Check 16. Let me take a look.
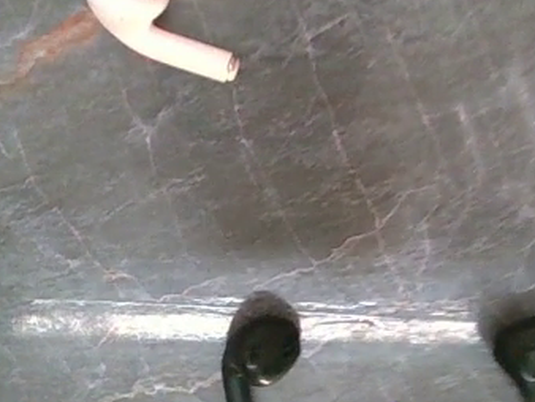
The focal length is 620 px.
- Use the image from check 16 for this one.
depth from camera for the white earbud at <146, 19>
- It's about 4.8 inches away.
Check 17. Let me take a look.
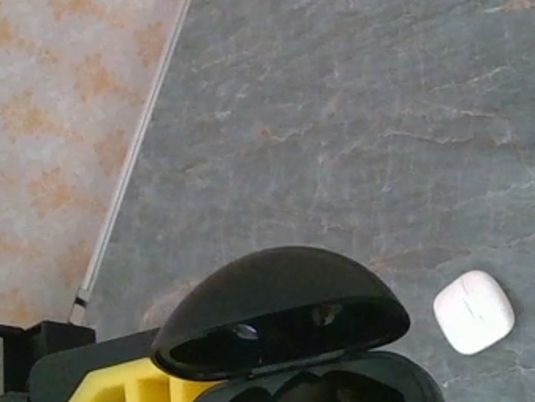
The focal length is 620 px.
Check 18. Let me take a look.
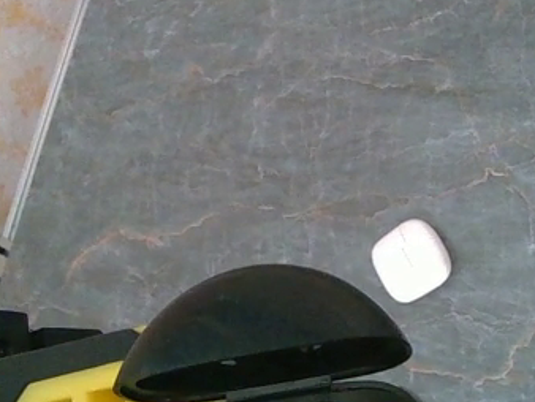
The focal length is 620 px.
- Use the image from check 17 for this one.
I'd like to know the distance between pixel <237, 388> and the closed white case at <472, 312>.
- 11.5 inches
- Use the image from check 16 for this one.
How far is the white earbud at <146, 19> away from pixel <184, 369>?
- Close to 3.2 inches.
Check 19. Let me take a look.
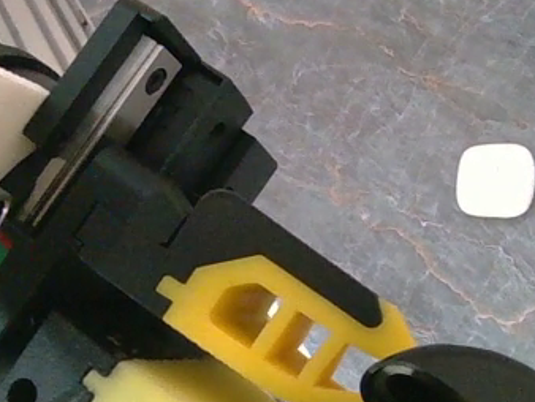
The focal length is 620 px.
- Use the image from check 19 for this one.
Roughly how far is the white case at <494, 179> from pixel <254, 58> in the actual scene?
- ~8.4 inches
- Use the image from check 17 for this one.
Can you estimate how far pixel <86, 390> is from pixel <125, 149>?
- I get 25.9 inches.
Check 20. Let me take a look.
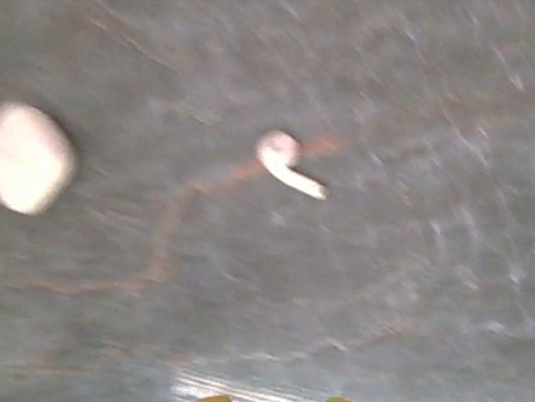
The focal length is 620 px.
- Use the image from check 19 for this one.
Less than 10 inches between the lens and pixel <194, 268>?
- Yes
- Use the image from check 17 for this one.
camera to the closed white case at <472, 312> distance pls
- The closed white case at <472, 312> sits about 14.7 inches away.
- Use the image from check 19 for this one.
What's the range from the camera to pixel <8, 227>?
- Roughly 4.5 inches.
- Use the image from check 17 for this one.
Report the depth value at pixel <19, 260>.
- That's 27.7 inches.
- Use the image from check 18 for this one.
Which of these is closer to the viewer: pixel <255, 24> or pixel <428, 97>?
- Pixel <428, 97>, by the look of it.
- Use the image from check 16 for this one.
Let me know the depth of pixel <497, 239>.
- Pixel <497, 239> sits about 5.4 inches away.
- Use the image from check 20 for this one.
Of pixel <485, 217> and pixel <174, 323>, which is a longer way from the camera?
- Pixel <174, 323> is the more distant one.
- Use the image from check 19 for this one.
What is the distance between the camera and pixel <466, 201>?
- Approximately 14.7 inches.
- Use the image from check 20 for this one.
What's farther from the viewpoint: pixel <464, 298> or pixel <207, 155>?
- My answer is pixel <207, 155>.
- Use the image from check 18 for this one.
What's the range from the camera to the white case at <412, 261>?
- I'd estimate 14.8 inches.
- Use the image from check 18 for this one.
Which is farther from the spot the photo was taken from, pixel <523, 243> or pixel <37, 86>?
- I think pixel <37, 86>.
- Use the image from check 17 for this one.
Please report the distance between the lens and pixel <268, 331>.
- Estimated at 4.2 inches.
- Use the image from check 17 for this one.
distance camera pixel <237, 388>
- Its depth is about 4.5 inches.
